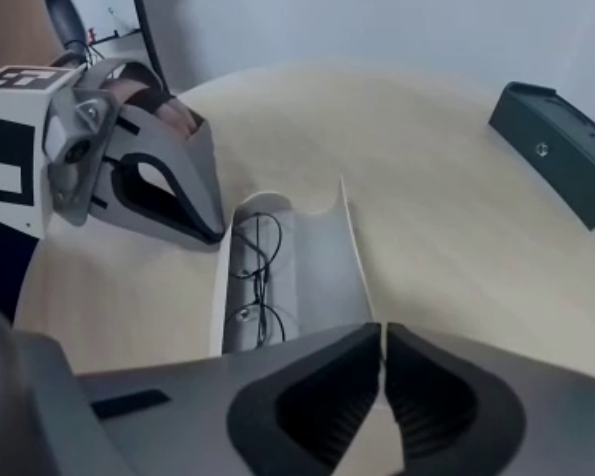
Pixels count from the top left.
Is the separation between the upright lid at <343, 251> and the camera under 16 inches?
yes
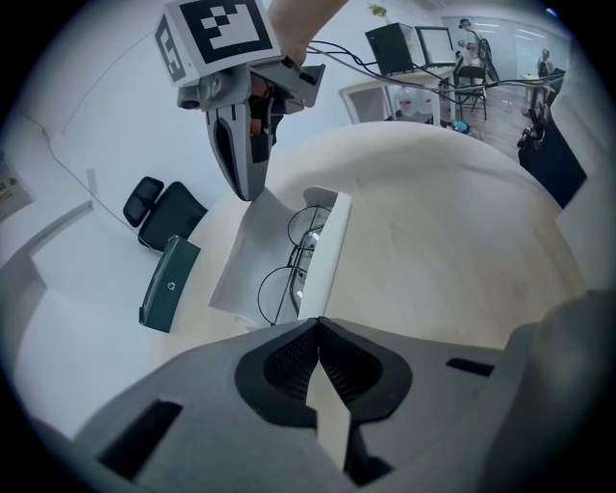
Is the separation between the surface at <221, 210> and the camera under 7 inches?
no
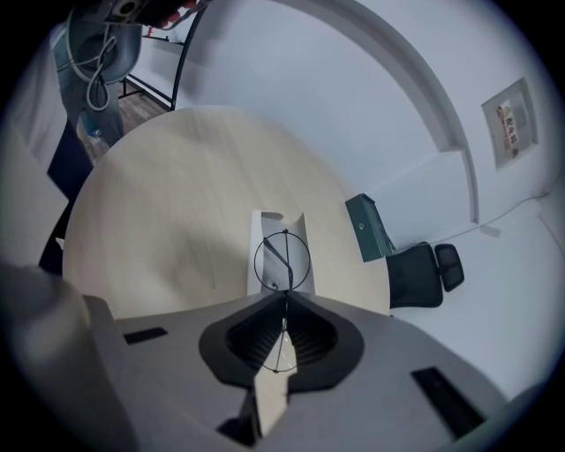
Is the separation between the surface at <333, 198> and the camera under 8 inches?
no
